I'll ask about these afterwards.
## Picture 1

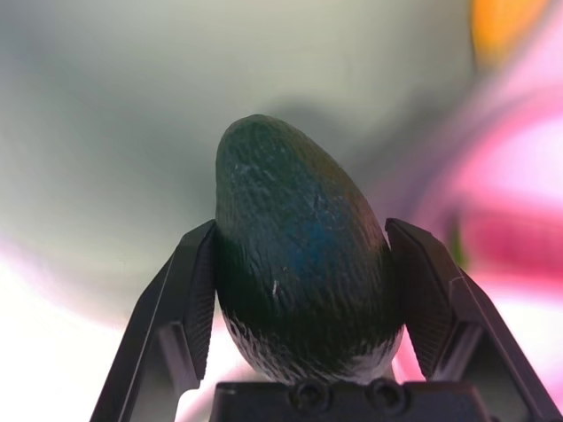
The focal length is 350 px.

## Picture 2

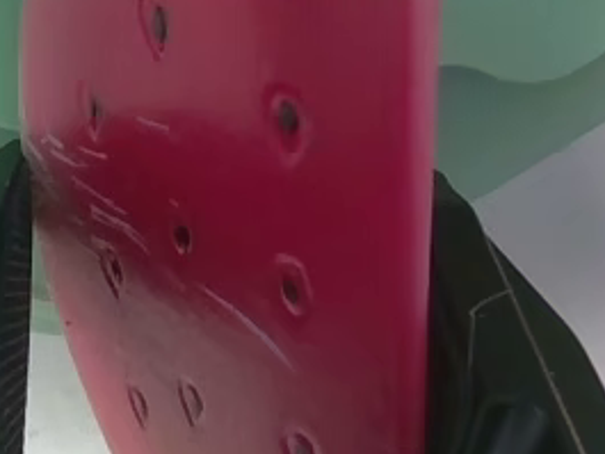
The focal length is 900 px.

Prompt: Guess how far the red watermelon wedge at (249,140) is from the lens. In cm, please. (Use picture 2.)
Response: 8.9

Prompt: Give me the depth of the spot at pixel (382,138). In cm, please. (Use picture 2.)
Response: 8.0

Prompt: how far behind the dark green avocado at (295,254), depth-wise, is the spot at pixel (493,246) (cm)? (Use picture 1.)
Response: 10.2

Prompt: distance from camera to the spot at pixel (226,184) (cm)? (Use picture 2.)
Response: 9.3

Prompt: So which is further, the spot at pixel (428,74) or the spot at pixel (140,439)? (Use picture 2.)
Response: spot at pixel (140,439)

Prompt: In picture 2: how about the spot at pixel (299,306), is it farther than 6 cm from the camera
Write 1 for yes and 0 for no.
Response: 1

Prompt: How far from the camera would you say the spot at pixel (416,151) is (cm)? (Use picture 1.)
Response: 17.5

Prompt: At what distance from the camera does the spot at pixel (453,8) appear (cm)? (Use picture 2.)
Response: 13.8

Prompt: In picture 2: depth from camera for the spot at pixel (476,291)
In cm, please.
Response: 10.1

